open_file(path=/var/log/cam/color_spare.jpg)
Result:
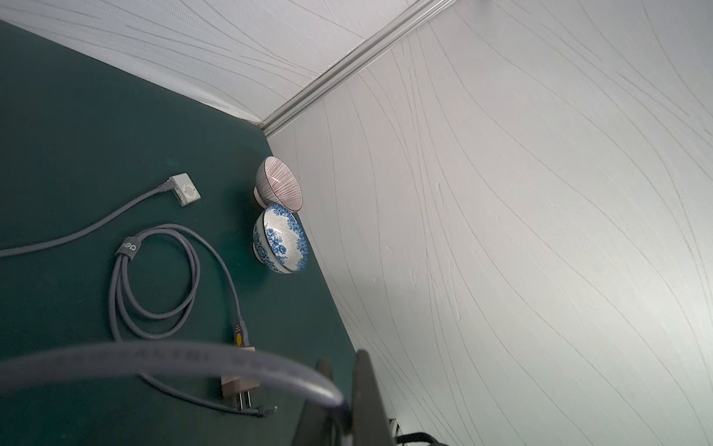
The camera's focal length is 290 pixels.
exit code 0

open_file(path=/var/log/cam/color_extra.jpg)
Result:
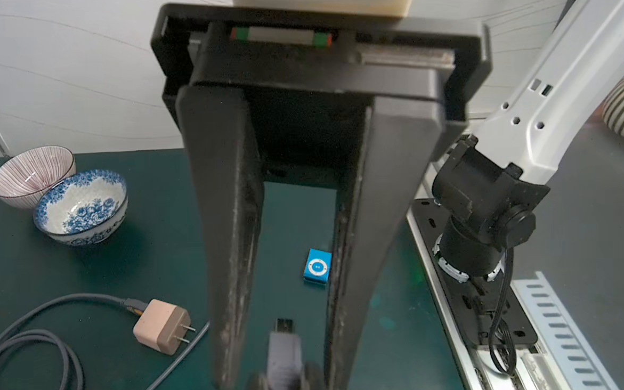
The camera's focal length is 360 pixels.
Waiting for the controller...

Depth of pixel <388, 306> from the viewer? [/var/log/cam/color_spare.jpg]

The depth of pixel <388, 306> is 68.0 cm.

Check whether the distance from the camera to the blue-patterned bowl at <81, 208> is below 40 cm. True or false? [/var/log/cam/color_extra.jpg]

False

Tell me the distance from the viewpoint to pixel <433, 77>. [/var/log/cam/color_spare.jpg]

In camera coordinates, pixel <433, 77> has a depth of 63.4 cm.

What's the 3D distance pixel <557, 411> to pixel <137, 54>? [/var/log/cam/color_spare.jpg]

The vector from pixel <557, 411> to pixel <137, 54> has a length of 91.7 cm.

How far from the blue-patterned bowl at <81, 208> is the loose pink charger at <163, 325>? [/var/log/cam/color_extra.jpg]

Measured point to point, the loose pink charger at <163, 325> and the blue-patterned bowl at <81, 208> are 24.4 cm apart.

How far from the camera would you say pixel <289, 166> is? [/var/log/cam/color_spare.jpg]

Seen from the camera, pixel <289, 166> lies at a depth of 74.4 cm.

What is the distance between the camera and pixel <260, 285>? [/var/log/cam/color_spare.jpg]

The distance between the lens and pixel <260, 285> is 46.3 cm.

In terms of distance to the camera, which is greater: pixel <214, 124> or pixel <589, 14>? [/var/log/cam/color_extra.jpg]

Of pixel <214, 124> and pixel <589, 14>, the more distant from the viewpoint is pixel <589, 14>.

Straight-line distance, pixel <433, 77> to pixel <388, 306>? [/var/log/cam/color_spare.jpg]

A straight line from pixel <433, 77> to pixel <388, 306> would be 48.3 cm long.

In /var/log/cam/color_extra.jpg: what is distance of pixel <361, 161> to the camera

Pixel <361, 161> is at a depth of 10.2 cm.

